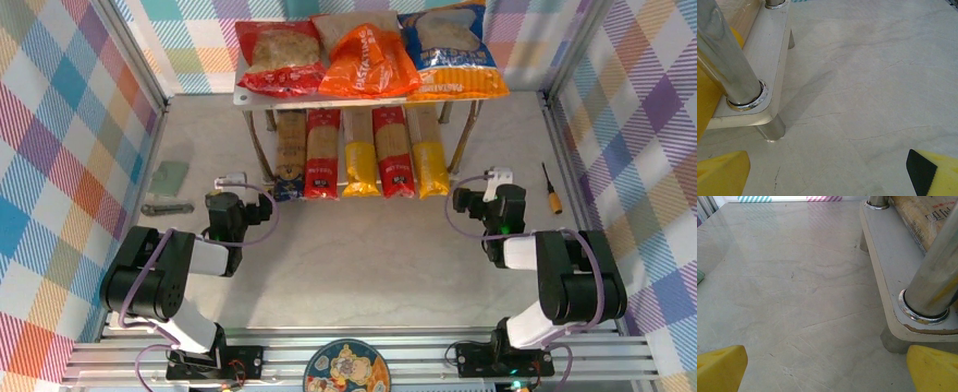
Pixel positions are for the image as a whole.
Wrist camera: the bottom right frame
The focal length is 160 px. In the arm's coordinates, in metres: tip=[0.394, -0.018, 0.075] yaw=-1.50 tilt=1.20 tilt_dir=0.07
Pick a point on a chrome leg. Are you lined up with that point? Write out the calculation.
Chrome leg: pixel (937, 277)
Where the gripper would land if lowered straight down: (827, 382)
Offset right in the image ≈ 0.056 m
Offset up in the image ≈ 0.021 m
Image right, in the arm's axes = (cos(yaw), sin(yaw)) = (cos(-1.50), sin(-1.50)) = (0.071, -0.997)
Image up, in the arm's axes = (-sin(yaw), cos(yaw)) = (0.997, 0.071)
Move = offset right × image right + offset up × image up = 0.056 × (0.071, -0.997) + 0.021 × (0.997, 0.071) = (0.025, -0.054) m
Target = tip + move = (0.394, -0.018) + (0.025, -0.054) = (0.419, -0.072) m
Length of the move = √(0.025² + (-0.054)²) = 0.060 m
Lined up (within 0.02 m)? 0.060 ≥ 0.02, so no
